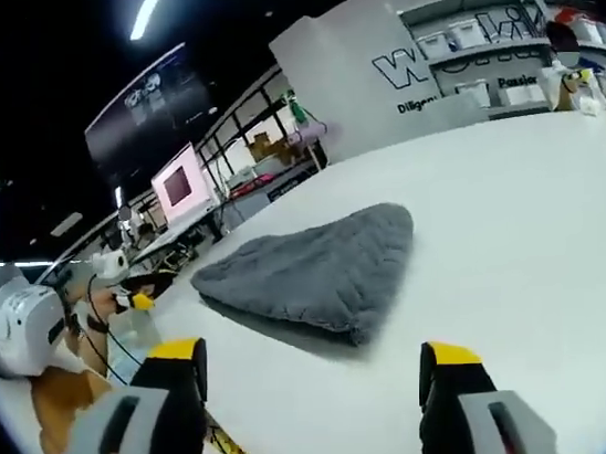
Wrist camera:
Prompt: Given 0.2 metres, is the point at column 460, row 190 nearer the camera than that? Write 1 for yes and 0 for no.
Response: 0

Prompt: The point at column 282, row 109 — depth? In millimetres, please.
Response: 3698 millimetres

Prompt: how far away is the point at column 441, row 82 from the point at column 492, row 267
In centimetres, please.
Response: 262.9 centimetres

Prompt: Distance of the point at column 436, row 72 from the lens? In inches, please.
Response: 70.0 inches

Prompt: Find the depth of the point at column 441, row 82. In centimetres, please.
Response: 180.6 centimetres

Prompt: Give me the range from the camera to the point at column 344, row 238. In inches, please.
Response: 10.8 inches

